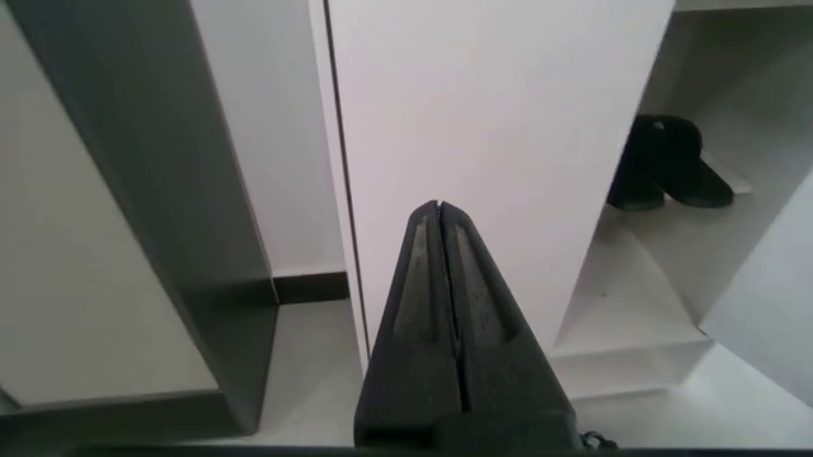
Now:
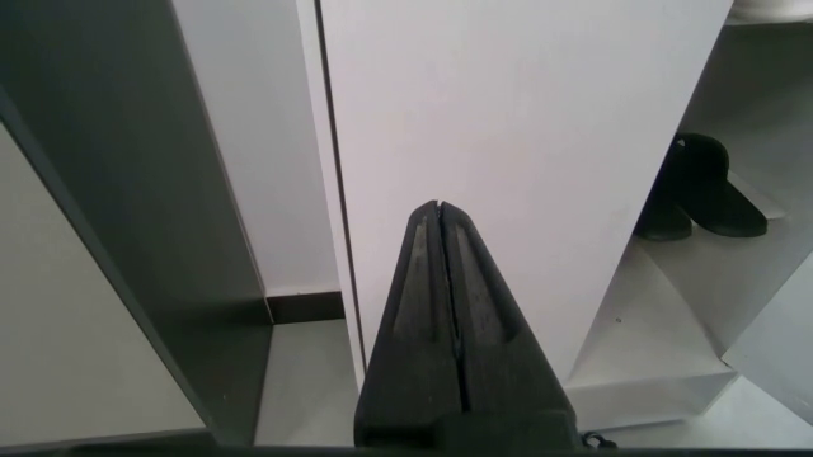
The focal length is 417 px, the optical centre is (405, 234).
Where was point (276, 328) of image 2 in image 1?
[281, 308]
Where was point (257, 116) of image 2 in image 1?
[264, 103]
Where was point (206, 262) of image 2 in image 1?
[218, 237]
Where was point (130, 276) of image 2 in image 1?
[155, 239]
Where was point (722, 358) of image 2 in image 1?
[698, 327]
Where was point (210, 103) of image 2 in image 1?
[221, 91]
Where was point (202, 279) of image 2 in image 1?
[215, 253]
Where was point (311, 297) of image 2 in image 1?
[316, 277]
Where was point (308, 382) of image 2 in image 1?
[312, 358]
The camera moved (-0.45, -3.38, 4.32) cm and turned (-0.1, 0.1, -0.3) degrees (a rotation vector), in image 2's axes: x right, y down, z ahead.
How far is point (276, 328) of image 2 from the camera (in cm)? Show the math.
In image 1: (281, 308)
Lens distortion: small
Corrected for the turn = (281, 308) rotated by (0.1, -0.1, 0.3) degrees = (280, 307)
Shift in y = 307 - 328 = -21 px
Pixels from centre = 307 - 234 = 73 px
Depth = (focal length × move down - pixels from centre × move ahead) / shift = (417 × (-3.38) - 73 × 4.32) / (-21) = (-1409.46 - 315.36) / (-21) = -1724.82 / (-21) = 82.1 cm
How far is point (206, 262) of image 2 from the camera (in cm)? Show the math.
In image 1: (218, 237)
Lens distortion: small
Corrected for the turn = (218, 237) rotated by (0.1, -0.1, 0.3) degrees = (217, 235)
Shift in y = 235 - 262 = -27 px
Pixels from centre = 235 - 234 = 1 px
Depth = (focal length × move down - pixels from centre × move ahead) / shift = (417 × (-3.38) - 1 × 4.32) / (-27) = (-1409.46 - 4.32) / (-27) = -1413.78 / (-27) = 52.4 cm
